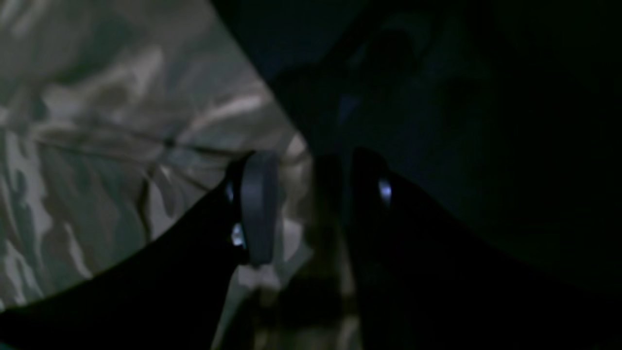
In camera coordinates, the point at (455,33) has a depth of ninety-two millimetres.
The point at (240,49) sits one hundred two millimetres from the camera.
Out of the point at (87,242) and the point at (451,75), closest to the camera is the point at (451,75).
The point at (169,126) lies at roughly one hundred eleven millimetres from the camera.
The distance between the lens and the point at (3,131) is one hundred twelve millimetres.
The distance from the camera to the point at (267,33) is one hundred millimetres.
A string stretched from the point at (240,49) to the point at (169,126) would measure forty-four millimetres.
